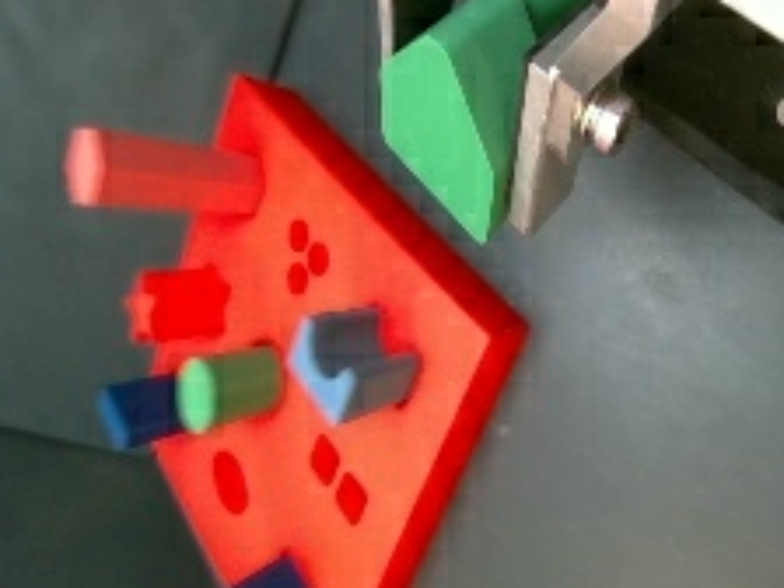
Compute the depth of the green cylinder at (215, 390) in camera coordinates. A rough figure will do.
I'd estimate 12in.
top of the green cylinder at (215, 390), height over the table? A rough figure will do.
Its top is 4in up.
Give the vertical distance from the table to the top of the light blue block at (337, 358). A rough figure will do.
Its top is 4in up.
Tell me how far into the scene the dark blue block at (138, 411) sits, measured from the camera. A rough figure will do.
Its depth is about 14in.
